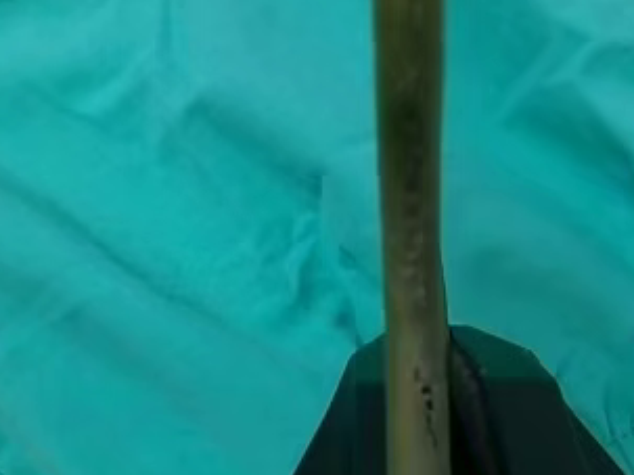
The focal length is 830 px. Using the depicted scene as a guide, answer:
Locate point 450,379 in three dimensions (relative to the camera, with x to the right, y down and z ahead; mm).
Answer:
(12, 13, 74)

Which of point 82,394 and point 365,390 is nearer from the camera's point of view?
point 365,390

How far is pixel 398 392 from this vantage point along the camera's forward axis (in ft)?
0.241

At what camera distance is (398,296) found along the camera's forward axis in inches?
2.99

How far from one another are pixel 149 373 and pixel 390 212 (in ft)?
0.294

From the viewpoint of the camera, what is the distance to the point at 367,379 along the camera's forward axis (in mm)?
75

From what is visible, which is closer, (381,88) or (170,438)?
(381,88)

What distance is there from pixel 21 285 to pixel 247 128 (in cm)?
5.3

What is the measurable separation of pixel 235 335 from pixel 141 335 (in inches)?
0.72

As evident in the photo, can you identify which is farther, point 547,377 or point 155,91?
point 155,91

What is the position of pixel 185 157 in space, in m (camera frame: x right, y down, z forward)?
(-0.025, -0.015, 0.158)

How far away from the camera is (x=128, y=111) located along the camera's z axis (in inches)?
6.32

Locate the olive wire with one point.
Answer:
(402,111)

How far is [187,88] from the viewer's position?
158mm

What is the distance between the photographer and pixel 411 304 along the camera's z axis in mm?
76

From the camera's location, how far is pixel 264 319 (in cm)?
14.8

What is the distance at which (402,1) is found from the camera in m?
0.066

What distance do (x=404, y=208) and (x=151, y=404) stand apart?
0.092m
